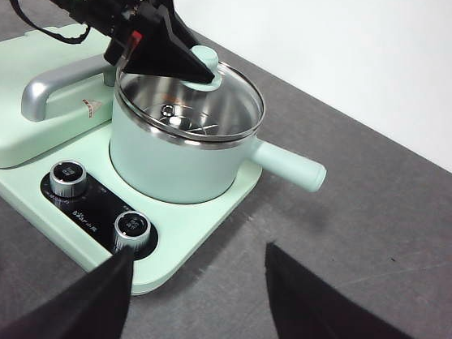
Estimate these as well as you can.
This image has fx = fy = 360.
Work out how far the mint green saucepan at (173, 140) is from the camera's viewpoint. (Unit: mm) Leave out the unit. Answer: 328
